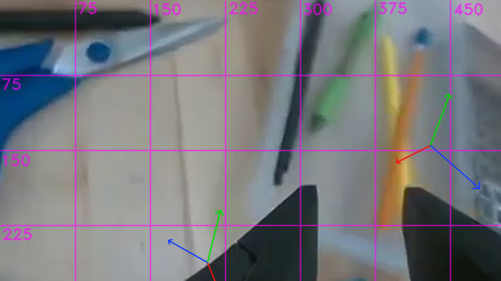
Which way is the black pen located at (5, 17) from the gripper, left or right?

Left.

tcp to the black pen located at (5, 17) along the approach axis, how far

10.1 centimetres.

